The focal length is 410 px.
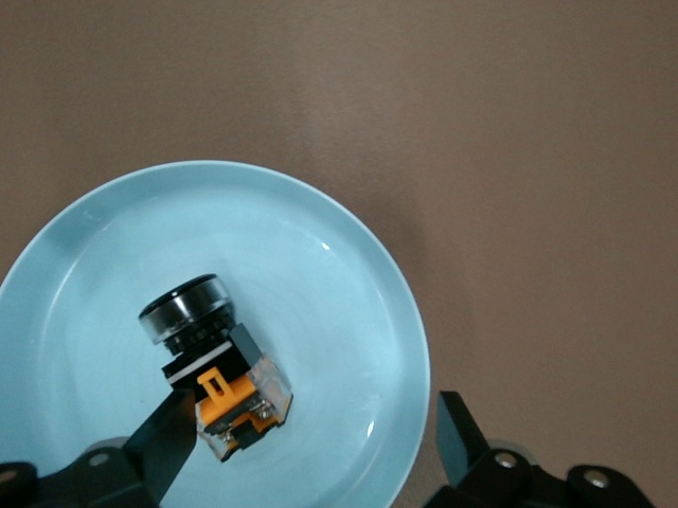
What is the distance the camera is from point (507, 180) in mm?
195

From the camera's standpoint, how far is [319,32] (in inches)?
7.45

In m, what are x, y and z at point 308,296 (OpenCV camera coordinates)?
(-0.015, 0.017, 0.187)

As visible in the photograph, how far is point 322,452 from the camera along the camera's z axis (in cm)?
18.8

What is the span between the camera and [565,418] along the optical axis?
198 millimetres

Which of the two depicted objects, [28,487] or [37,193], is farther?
[37,193]

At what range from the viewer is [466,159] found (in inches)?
7.62

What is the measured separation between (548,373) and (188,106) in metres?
0.211

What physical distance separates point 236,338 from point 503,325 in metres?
0.123

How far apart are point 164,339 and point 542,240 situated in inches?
6.83

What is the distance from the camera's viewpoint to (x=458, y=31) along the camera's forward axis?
193 mm

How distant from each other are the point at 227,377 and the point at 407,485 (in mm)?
104

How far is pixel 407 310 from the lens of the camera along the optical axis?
17.8 centimetres

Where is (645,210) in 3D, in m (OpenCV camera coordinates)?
(0.148, -0.024, 0.199)

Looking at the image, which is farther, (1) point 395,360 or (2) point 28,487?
(1) point 395,360

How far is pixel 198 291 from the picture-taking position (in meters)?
0.159
